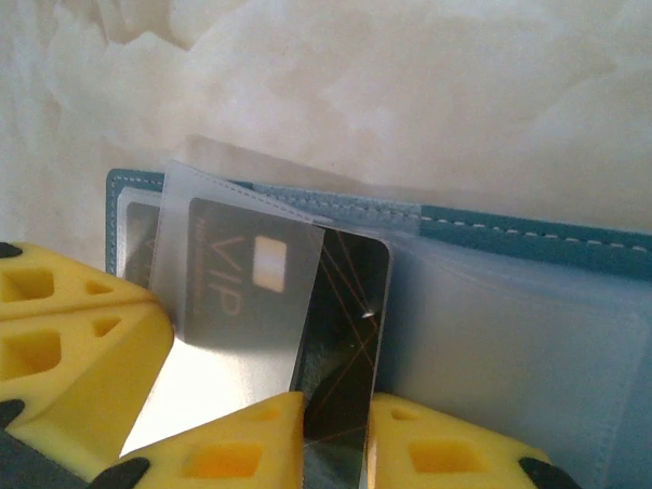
i need the depth for the point at (223, 134)
Answer: Roughly 4.3 inches from the viewpoint.
Compare the point at (21, 121) with the point at (275, 44): which one is closer to the camera?
Answer: The point at (275, 44) is closest.
the depth at the point at (317, 56)?
Answer: Depth: 3.6 inches.
Could you tell me how far apart the point at (546, 434) and the point at (309, 262) really are?
Answer: Best guess: 2.1 inches.
